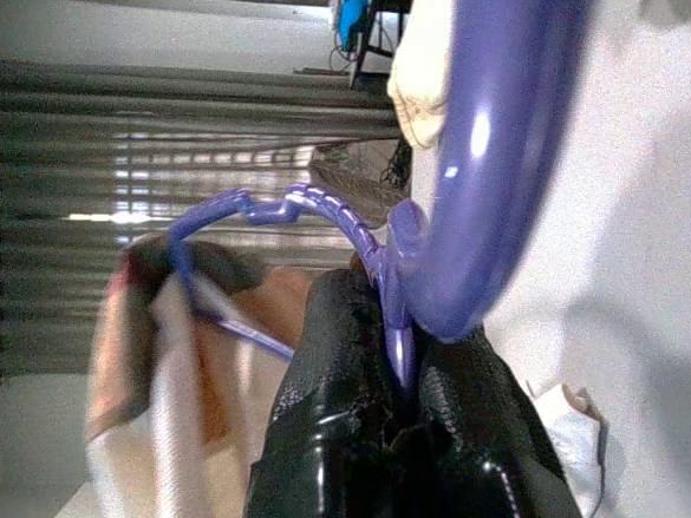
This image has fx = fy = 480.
Q1. I need the actual distance from point (262, 342) to point (620, 277), not the on-screen one. Tell me briefly.
A1. I'd say 14.8 centimetres.

Q2. Estimate the true distance between point (379, 406) and point (345, 209). Tell me briefly.
A2. They're about 5.4 centimetres apart.

Q3. Compare point (262, 342) with point (676, 347): which one is closer to the camera? Tell me briefly.
A3. Point (262, 342).

Q4. Point (345, 209) is it farther from camera than point (401, 451)? Yes or no?
A4. yes

Q5. Measured from the camera, is point (379, 406) farther than point (620, 277)? Yes or no?
A5. no

